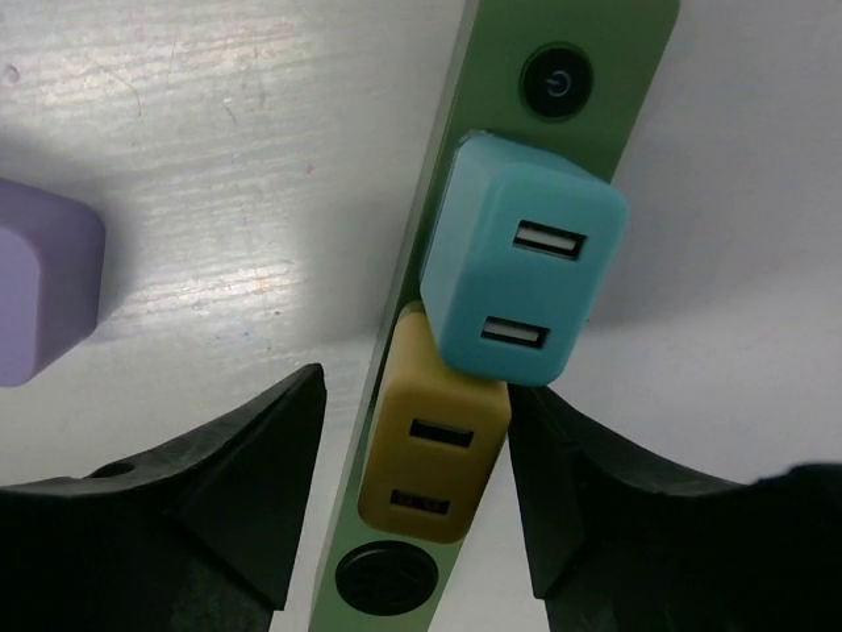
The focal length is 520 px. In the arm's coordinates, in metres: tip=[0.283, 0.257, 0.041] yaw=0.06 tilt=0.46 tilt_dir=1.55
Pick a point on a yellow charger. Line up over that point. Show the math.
Yellow charger: at (441, 441)
Where the gripper would land: (412, 377)
Offset right in the picture ≈ 0.006 m
Offset up in the picture ≈ 0.012 m (as if seen from straight overhead; perspective puts the point's pixel below the landing spot)
Picture right, in the arm's axes = (cos(yaw), sin(yaw)) = (cos(0.06), sin(0.06)) = (0.998, 0.060)
Picture up, in the arm's axes = (-sin(yaw), cos(yaw)) = (-0.060, 0.998)
Move = offset right × picture right + offset up × picture up = 0.006 × (0.998, 0.060) + 0.012 × (-0.060, 0.998) = (0.005, 0.012) m
Target = tip + move = (0.283, 0.257) + (0.005, 0.012) = (0.288, 0.269) m
Distance to move = √(0.005² + 0.012²) = 0.013 m
Lined up before moving (within 0.02 m)? 0.013 < 0.02, so yes
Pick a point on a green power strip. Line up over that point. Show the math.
Green power strip: at (633, 40)
Where the gripper would land: (412, 377)
Offset right in the picture ≈ 0.052 m
Offset up in the picture ≈ 0.086 m
Picture right, in the arm's axes = (cos(yaw), sin(yaw)) = (cos(0.06), sin(0.06)) = (0.998, 0.060)
Picture up, in the arm's axes = (-sin(yaw), cos(yaw)) = (-0.060, 0.998)
Move = offset right × picture right + offset up × picture up = 0.052 × (0.998, 0.060) + 0.086 × (-0.060, 0.998) = (0.047, 0.089) m
Target = tip + move = (0.283, 0.257) + (0.047, 0.089) = (0.330, 0.346) m
Distance to move = √(0.047² + 0.089²) = 0.101 m
Lined up before moving (within 0.02 m)? 0.101 ≥ 0.02, so no
